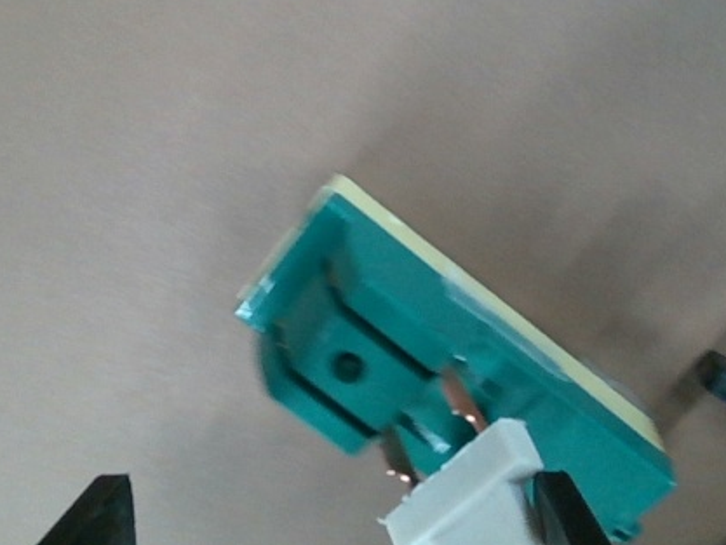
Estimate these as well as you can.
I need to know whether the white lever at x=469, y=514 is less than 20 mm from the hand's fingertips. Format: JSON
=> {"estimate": false}
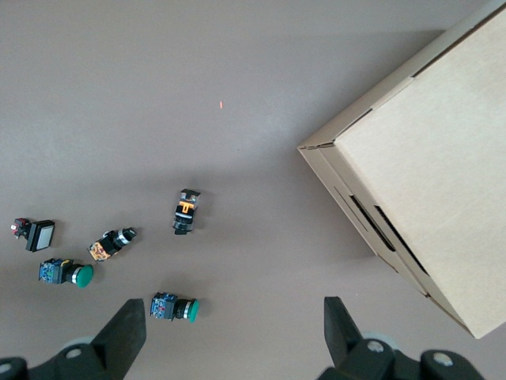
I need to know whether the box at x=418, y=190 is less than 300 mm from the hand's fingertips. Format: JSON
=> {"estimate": true}
